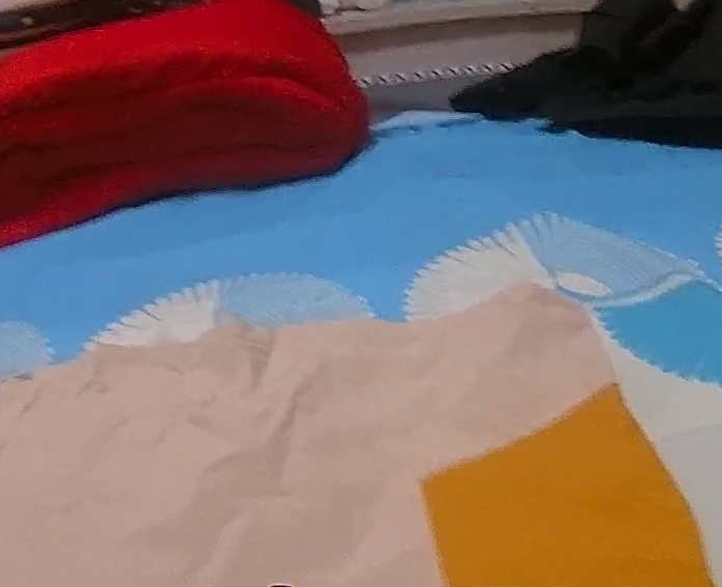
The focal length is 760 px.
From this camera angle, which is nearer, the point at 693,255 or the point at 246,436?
the point at 246,436

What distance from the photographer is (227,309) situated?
2.332 feet

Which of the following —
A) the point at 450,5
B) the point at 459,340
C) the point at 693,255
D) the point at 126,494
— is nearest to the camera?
the point at 126,494

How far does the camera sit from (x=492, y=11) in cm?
138.6

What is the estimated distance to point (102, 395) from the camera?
1.764 ft

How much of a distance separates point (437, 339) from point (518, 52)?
1.04 metres

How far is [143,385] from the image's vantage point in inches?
21.39

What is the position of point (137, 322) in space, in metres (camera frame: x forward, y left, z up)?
(0.718, 0.212, -0.023)

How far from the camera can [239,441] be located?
0.48 metres

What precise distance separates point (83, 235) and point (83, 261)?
92 mm

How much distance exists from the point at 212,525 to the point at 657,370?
1.041 ft

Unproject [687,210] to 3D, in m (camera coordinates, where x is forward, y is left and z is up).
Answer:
(0.751, -0.333, 0.094)

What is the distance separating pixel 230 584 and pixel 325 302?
1.155ft

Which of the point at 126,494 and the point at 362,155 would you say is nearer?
the point at 126,494

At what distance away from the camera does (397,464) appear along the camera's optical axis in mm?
435

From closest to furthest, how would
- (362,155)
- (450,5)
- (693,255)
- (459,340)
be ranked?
(459,340), (693,255), (362,155), (450,5)

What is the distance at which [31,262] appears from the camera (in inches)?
36.37

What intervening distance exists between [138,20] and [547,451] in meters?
0.82

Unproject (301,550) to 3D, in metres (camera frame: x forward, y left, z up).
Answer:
(0.380, 0.031, -0.130)

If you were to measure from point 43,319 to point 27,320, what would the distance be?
0.02 meters

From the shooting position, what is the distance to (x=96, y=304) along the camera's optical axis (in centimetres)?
77.0

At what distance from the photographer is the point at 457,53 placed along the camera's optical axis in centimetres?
142.3

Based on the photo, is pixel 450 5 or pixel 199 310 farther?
pixel 450 5
